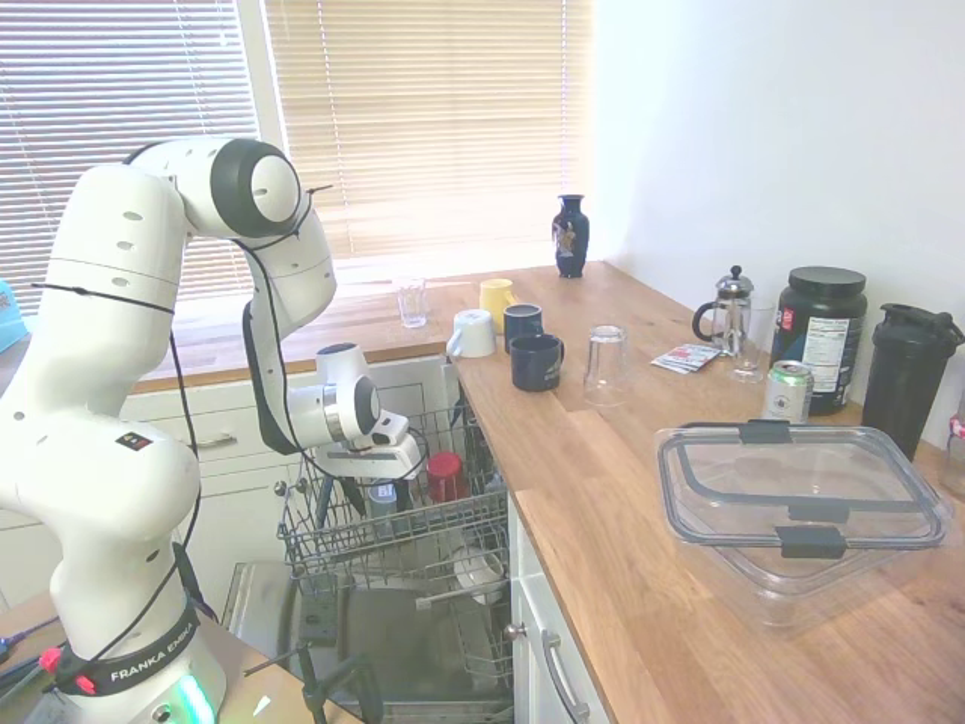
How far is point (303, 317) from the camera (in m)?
0.815
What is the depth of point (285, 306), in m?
0.790
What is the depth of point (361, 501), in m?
1.131
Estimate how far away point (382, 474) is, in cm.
106.2
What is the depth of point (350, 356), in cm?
96.1
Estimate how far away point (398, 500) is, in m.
1.088
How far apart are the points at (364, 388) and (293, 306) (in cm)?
19.6
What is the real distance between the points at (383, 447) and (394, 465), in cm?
4.5
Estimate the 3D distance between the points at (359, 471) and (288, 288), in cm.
42.1
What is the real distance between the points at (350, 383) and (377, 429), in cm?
12.1
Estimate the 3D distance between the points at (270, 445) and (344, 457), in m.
0.177
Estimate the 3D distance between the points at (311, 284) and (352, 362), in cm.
20.1
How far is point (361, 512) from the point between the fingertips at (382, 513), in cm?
4.1
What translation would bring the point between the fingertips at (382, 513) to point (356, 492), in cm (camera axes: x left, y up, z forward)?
4.6, 4.3, -1.4
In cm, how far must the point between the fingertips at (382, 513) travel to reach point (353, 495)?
6.6
